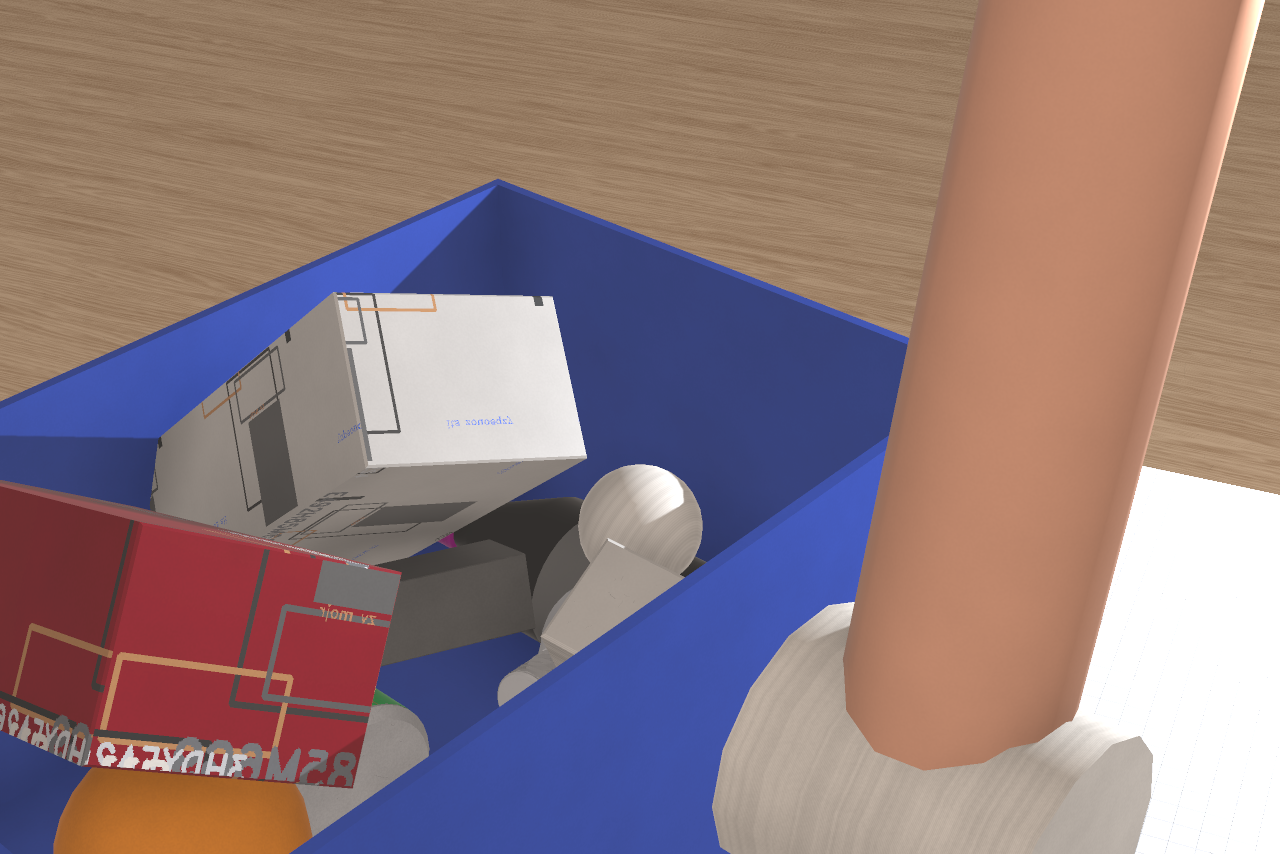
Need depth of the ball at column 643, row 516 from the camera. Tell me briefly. About 67.8 cm from the camera.
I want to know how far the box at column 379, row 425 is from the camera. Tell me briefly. 60.9 cm from the camera.
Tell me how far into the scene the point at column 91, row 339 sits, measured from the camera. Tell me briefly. Around 234.9 cm.
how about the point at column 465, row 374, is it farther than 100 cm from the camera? Nope
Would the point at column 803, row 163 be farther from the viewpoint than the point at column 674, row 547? Yep
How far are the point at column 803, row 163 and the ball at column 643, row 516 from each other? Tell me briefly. About 215.9 cm apart.
